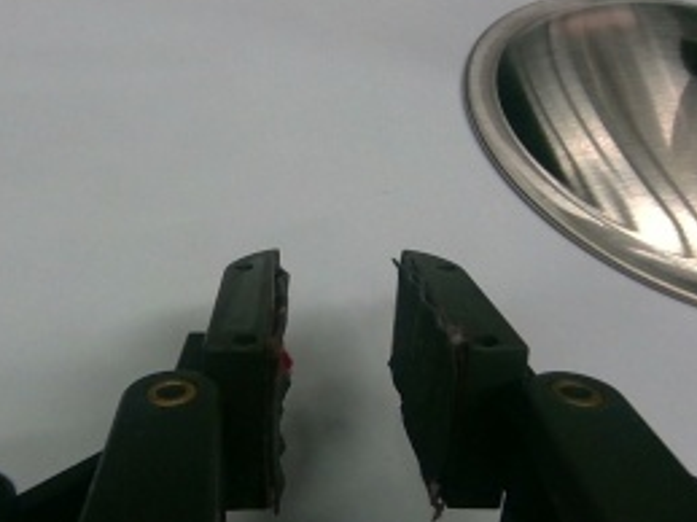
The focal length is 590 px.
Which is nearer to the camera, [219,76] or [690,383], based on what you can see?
[690,383]

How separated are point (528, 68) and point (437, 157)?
53 millimetres

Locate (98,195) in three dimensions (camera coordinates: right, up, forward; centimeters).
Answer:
(-6.5, 1.7, 14.6)

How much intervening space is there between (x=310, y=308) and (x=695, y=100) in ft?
0.46

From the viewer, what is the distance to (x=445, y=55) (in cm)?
20.4

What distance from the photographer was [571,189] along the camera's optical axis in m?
0.17

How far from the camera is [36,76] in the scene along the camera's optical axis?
0.563 feet

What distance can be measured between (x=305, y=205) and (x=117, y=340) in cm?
5.9

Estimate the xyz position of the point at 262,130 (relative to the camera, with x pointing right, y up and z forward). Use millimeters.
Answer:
(-25, 38, 170)

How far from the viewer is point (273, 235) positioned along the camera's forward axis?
0.481 feet

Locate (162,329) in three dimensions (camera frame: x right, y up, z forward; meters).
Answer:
(-0.041, -0.015, 0.126)

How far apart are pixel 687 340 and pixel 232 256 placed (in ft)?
0.35

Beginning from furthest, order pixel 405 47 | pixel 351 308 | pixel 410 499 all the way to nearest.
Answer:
pixel 405 47 → pixel 351 308 → pixel 410 499

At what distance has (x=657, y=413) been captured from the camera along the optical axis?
13.0 cm

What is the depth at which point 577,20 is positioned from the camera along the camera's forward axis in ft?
0.72

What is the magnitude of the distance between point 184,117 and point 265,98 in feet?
0.08

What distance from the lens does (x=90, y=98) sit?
0.17m

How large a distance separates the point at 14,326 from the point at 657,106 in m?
0.19

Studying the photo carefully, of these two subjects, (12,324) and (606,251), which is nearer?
(12,324)

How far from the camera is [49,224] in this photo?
0.14 metres

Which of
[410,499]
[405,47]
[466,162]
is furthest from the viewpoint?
[405,47]

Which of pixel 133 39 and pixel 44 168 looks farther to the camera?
pixel 133 39

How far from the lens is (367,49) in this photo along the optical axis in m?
0.20
